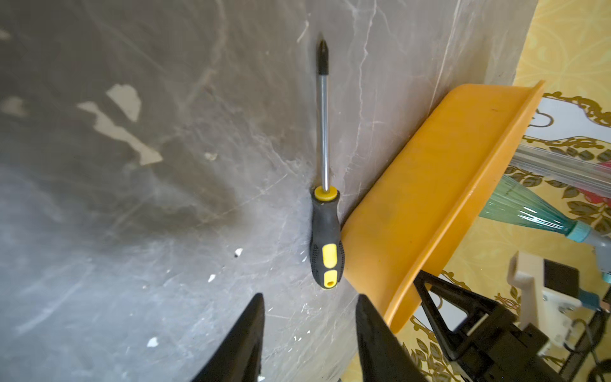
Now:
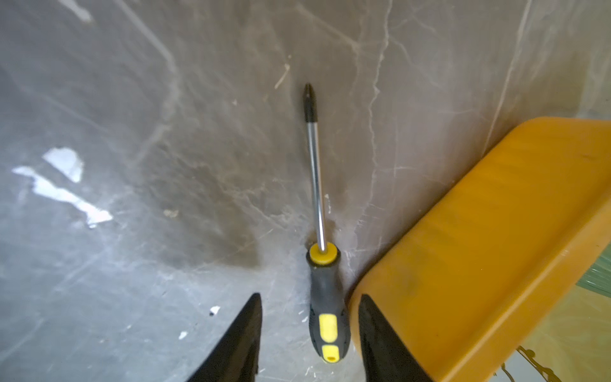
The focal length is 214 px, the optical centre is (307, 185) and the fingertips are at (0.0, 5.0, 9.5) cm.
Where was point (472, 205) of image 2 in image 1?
[425, 151]
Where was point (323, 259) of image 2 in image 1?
[328, 196]
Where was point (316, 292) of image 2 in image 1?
[320, 227]
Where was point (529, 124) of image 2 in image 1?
[459, 88]
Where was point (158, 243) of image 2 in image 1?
[198, 186]
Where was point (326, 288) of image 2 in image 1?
[330, 221]
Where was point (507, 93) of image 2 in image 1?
[445, 63]
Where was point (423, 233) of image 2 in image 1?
[391, 177]
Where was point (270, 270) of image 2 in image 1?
[282, 213]
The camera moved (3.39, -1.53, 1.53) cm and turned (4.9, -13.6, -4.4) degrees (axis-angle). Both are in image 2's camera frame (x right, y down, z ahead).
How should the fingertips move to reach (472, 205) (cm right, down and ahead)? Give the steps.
In image 1: (425, 151)
Lens distortion: small
Without the rotation = (425, 151) rotated by (-4.9, 13.6, 4.4) degrees = (503, 178)
Shift in x = 503 - 472 = 31 px
Pixels from centre = 503 - 307 = 196 px
Depth = (focal length * move right - pixels from centre * move ahead) / shift = (214 * 3.39 - 196 * 1.53) / 31 = (725.46 - 299.88) / 31 = 425.58 / 31 = 13.7 cm
Right of the camera = (x - centre x) * depth / focal length = (472 - 307) * 13.7 / 214 = 10.6 cm
Down from the camera = (y - centre y) * depth / focal length = (205 - 185) * 13.7 / 214 = 1.3 cm
From the fingertips = (right, down, depth) - fingertips = (10.6, 1.3, 13.7) - (0.0, 5.0, 9.5) = (10.6, -3.7, 4.2) cm
Between the fingers? no
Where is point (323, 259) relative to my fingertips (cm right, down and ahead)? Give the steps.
In image 1: (328, 196)
Lens distortion: small
Without the rotation = (328, 196) rotated by (-4.9, 13.6, 4.4) degrees = (380, 219)
Shift in x = 380 - 323 = 57 px
Pixels from centre = 380 - 307 = 73 px
Depth = (focal length * move right - pixels from centre * move ahead) / shift = (214 * 3.39 - 73 * 1.53) / 57 = (725.46 - 111.69) / 57 = 613.77 / 57 = 10.8 cm
Right of the camera ≈ 0.8 cm
Down from the camera ≈ 3.5 cm
From the fingertips = (right, down, depth) - fingertips = (0.8, 3.5, 10.8) - (0.0, 5.0, 9.5) = (0.8, -1.5, 1.3) cm
Between the fingers? no
